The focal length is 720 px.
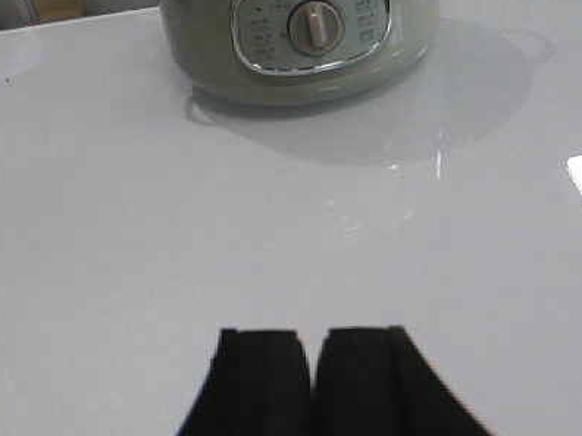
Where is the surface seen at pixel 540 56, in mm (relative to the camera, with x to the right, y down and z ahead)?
(216, -140, 620)

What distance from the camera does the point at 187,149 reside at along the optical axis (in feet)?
1.926

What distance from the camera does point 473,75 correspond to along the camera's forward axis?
61.1 cm

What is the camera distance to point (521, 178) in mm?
493

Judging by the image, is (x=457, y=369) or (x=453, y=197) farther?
(x=453, y=197)

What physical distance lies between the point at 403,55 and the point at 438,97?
46mm

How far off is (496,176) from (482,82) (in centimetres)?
13.3

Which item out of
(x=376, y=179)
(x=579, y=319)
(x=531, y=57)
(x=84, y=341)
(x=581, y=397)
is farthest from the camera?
(x=531, y=57)

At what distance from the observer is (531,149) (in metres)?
0.518

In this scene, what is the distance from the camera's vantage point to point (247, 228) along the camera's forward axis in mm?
494

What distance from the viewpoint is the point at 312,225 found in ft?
1.593

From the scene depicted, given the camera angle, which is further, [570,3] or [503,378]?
[570,3]

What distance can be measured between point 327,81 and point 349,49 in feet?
0.106

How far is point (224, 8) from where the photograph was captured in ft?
1.761

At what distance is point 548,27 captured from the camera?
65.8cm

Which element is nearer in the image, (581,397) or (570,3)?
(581,397)

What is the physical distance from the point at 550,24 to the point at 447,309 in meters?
0.375

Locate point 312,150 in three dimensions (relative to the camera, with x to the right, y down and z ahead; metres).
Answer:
(0.017, -0.052, 0.557)

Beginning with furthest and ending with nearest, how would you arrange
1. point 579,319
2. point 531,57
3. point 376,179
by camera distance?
1. point 531,57
2. point 376,179
3. point 579,319

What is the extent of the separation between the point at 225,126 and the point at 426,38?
0.606 feet

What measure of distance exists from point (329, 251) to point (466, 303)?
94mm

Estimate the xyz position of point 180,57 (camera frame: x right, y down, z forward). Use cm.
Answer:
(-9.4, -13.6, 61.0)

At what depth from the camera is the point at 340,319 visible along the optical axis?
416 millimetres
